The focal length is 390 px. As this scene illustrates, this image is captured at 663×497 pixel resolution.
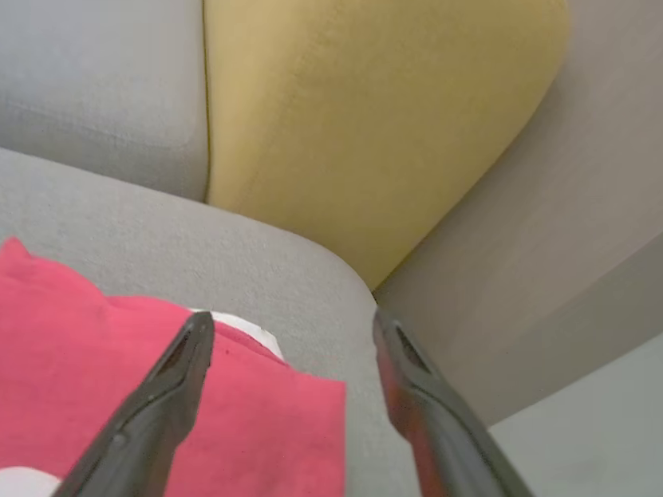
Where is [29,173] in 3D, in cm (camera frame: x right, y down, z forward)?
(-24.3, -6.2, 29.8)

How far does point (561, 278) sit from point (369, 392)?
0.261 m

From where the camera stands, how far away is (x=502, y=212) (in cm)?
51.3

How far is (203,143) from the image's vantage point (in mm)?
544

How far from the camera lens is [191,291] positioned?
0.288 metres

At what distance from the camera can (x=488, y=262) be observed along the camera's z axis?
1.681ft

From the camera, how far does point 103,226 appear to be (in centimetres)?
29.2

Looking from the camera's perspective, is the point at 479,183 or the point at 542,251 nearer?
the point at 542,251

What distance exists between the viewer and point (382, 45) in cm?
38.3

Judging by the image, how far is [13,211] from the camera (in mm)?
256

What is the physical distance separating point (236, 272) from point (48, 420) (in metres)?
0.212

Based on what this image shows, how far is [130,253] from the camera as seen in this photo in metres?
0.285

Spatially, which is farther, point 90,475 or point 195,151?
point 195,151

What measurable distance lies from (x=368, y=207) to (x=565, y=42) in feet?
0.848

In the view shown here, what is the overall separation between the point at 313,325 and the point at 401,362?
256 millimetres

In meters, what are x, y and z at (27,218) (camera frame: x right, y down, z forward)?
(-0.215, -0.023, 0.258)

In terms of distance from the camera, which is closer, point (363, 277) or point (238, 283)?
point (238, 283)
